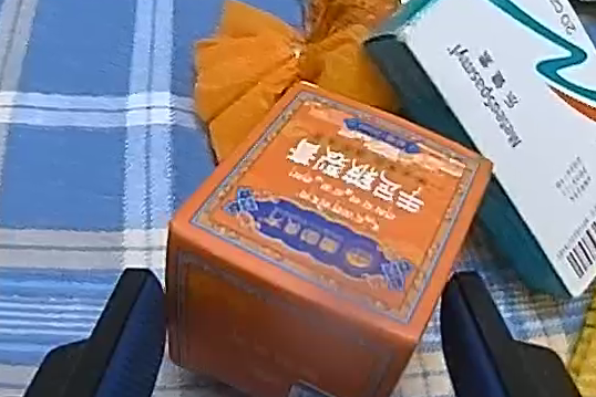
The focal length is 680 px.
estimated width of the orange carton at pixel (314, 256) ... 43 mm.
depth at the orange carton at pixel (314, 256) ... 106 mm.
